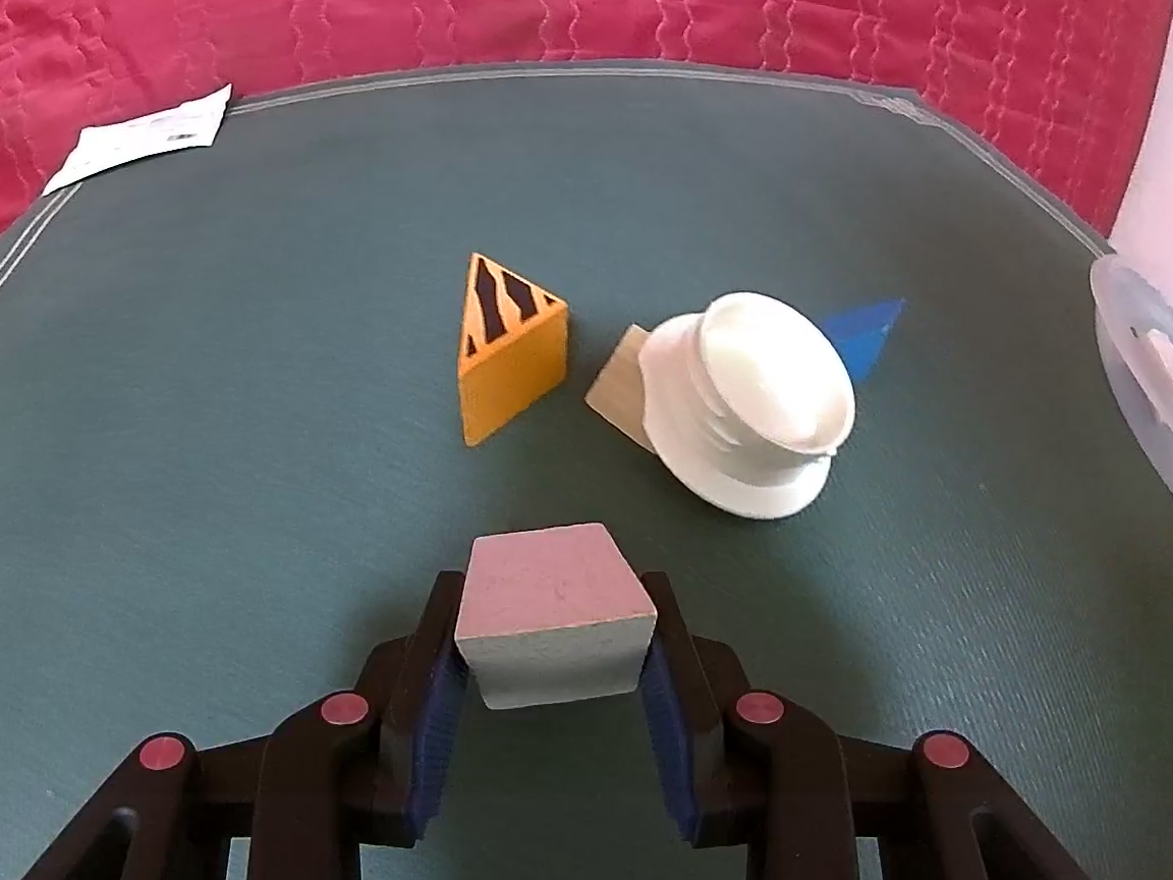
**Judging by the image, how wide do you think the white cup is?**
About 2.3 inches.

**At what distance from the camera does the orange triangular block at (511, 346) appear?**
About 6.5 inches.

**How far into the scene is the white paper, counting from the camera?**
About 14.2 inches.

